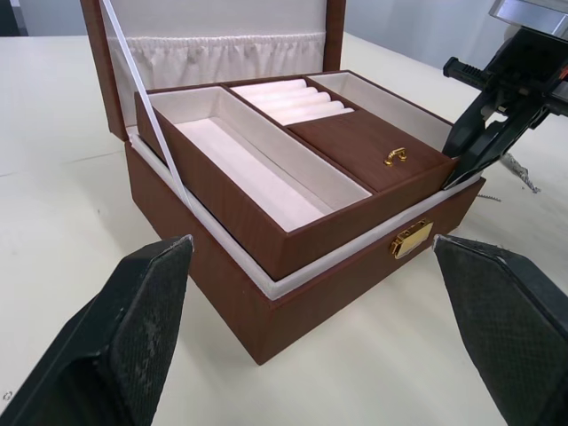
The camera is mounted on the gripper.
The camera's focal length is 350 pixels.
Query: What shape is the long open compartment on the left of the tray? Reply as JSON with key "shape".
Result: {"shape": "rectangular"}
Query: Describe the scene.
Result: An open brown jewelry box with a pale lining sits on a white table, with a compartmented tray on top. A black robotic gripper reaches in from the right and touches the tray. Two dark gripper fingers frame the bottom of the view.
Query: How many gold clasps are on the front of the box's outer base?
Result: Just one
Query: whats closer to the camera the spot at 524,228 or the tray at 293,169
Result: The tray at 293,169.
